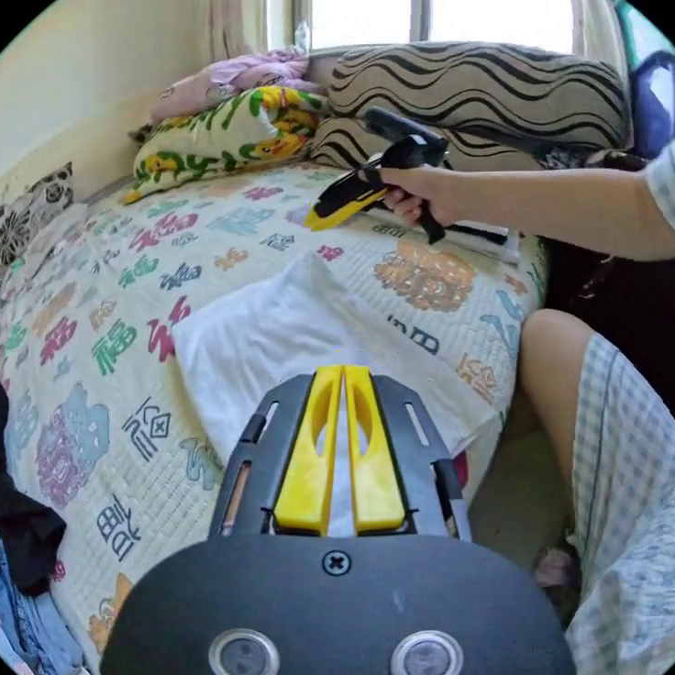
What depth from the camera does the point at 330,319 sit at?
1.057 ft

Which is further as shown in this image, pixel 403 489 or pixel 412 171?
pixel 412 171

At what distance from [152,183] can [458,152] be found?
1.130m

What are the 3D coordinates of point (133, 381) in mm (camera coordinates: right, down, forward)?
(-274, 53, 278)

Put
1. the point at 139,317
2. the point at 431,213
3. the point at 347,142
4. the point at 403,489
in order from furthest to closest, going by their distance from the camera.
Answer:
the point at 347,142
the point at 139,317
the point at 431,213
the point at 403,489

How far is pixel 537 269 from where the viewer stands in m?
0.476

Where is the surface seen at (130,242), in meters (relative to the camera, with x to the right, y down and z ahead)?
(-0.555, -0.267, 0.538)

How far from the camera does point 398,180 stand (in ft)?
0.864

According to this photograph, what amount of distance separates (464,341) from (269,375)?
0.813 feet

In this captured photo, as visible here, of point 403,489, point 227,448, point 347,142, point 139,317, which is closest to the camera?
point 403,489

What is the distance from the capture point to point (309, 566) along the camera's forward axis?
4.0cm

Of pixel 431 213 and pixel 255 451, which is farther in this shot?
pixel 431 213

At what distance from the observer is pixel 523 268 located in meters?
0.450

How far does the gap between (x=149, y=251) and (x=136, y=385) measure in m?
0.374

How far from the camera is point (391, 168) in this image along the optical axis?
0.262 metres

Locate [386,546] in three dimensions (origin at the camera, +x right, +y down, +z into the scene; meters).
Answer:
(0.011, 0.045, 0.044)

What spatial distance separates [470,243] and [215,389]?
507 millimetres

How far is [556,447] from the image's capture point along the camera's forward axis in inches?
9.25

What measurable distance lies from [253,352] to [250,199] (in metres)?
0.556

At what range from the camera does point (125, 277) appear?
1.405 ft

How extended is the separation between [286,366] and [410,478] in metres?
0.227

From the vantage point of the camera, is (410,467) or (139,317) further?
(139,317)

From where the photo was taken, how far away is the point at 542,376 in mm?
273
